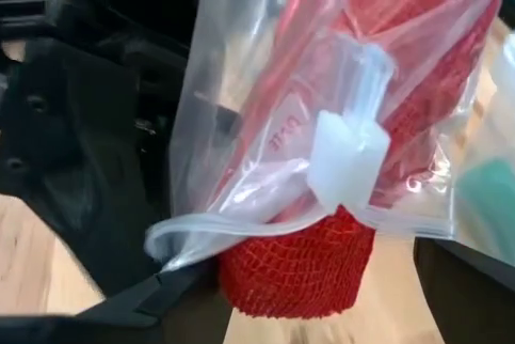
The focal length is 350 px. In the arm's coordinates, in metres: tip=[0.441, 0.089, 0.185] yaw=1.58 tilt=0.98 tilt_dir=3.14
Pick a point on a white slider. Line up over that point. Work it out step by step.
White slider: at (347, 160)
Spot straight below the gripper: (330, 249)
Error right in the picture ≈ 0.000 m
Error up in the picture ≈ 0.003 m
Picture right, in the arm's axes = (cos(yaw), sin(yaw)) = (cos(1.58), sin(1.58)) = (-0.009, 1.000)
Picture up, in the arm's axes = (-sin(yaw), cos(yaw)) = (-1.000, -0.009)
Move = error right · picture right + error up · picture up = 0.000 · (-0.009, 1.000) + 0.003 · (-1.000, -0.009) = (-0.003, 0.000) m
New position = tip + move = (0.441, 0.089) + (-0.003, 0.000) = (0.438, 0.089) m
Distance to move = √((-0.003)² + 0.000²) = 0.003 m
Lined up already (within 0.02 m)? 0.003 < 0.02, so yes
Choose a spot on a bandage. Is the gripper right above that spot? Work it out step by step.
Bandage: at (315, 251)
Spot straight below the gripper: (330, 249)
Error right in the picture ≈ -0.006 m
Error up in the picture ≈ -0.009 m
Picture right, in the arm's axes = (cos(yaw), sin(yaw)) = (cos(1.58), sin(1.58)) = (-0.009, 1.000)
Picture up, in the arm's axes = (-sin(yaw), cos(yaw)) = (-1.000, -0.009)
Move = error right · picture right + error up · picture up = -0.006 · (-0.009, 1.000) + (-0.009) · (-1.000, -0.009) = (0.009, -0.006) m
New position = tip + move = (0.441, 0.089) + (0.009, -0.006) = (0.450, 0.083) m
Distance to move = √(0.009² + (-0.006)²) = 0.011 m
Lined up (within 0.02 m)? 0.011 < 0.02, so yes
